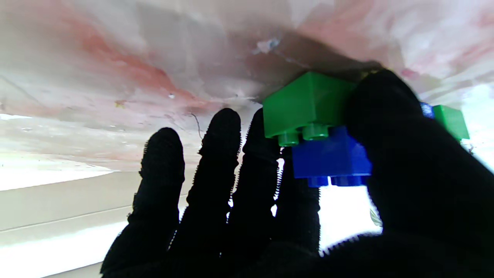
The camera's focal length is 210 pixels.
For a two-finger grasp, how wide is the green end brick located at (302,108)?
Something like 34 millimetres.
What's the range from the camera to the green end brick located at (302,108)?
About 78 millimetres.
